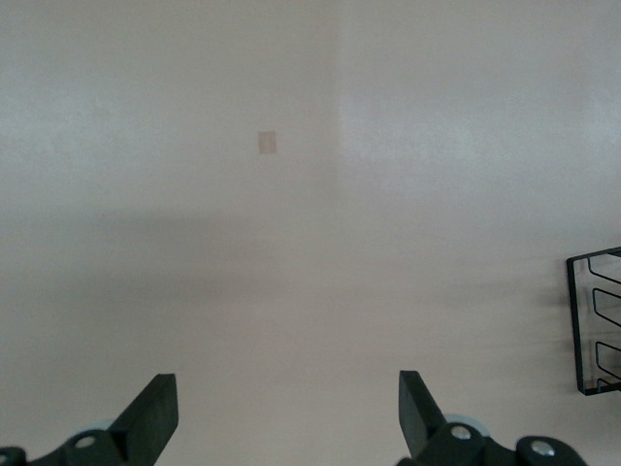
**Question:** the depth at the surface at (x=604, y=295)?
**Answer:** 570 mm

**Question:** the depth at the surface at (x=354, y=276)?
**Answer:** 555 mm

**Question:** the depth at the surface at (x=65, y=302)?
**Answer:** 546 mm

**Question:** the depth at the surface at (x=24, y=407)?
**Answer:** 570 mm

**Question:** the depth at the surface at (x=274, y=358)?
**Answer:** 572 mm

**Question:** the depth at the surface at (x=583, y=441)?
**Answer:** 615 mm

